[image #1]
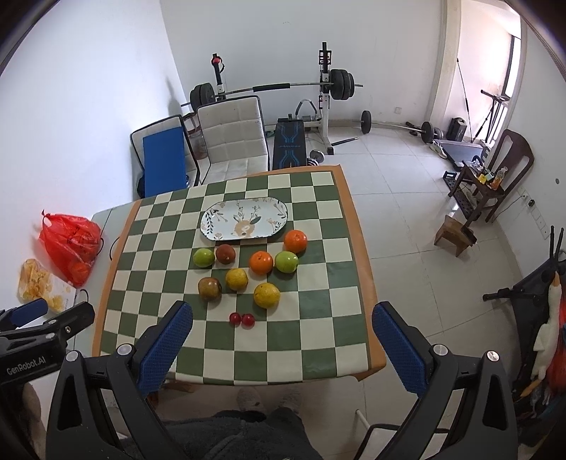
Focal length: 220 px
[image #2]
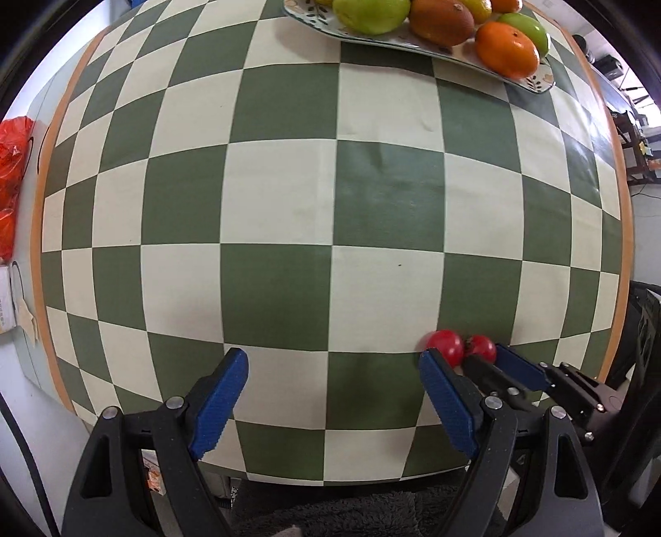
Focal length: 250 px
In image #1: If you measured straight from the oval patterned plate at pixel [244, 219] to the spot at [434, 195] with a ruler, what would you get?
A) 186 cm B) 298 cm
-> A
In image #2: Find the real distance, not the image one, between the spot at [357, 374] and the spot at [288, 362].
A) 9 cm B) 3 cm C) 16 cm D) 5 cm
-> D
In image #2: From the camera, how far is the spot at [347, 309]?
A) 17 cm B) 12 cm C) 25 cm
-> A
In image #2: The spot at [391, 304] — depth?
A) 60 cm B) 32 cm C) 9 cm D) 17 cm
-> D
